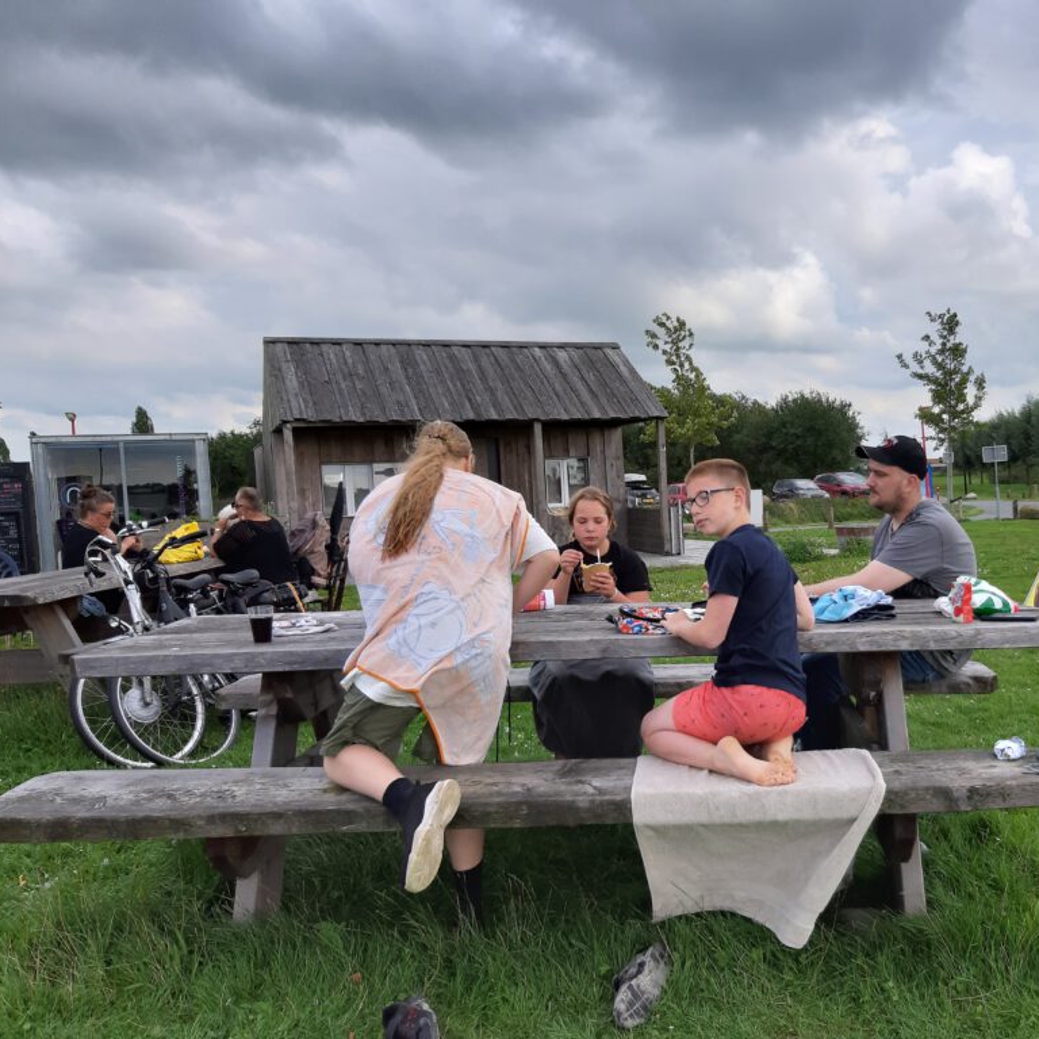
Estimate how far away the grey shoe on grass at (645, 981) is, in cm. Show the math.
Edge pixels: (663, 942), (617, 1026)
True size ≈ 27.2 cm
Size in the image = √((663 - 617)² + (1026 - 942)²) = 96 px
Focal length ≈ 950 px
Depth = focal length × true size / size in the image = 950 × 27.2 / 96 = 269.2 cm
